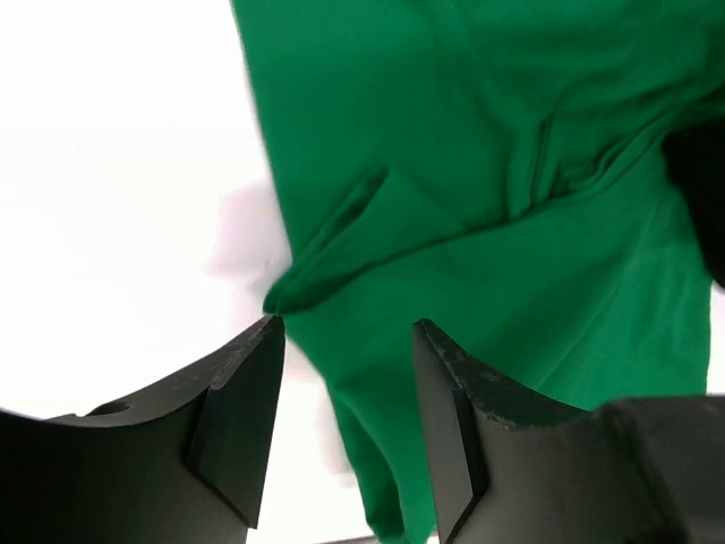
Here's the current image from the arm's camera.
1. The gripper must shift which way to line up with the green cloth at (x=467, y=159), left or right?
right
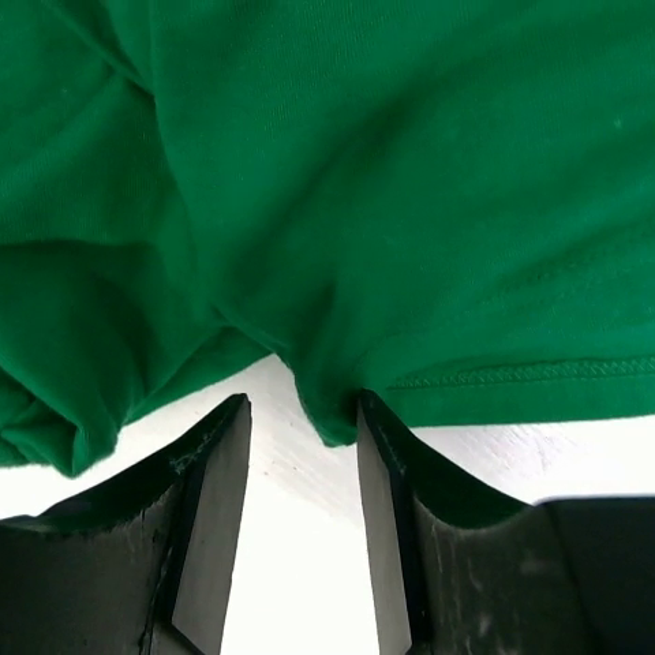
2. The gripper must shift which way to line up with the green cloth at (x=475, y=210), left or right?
right
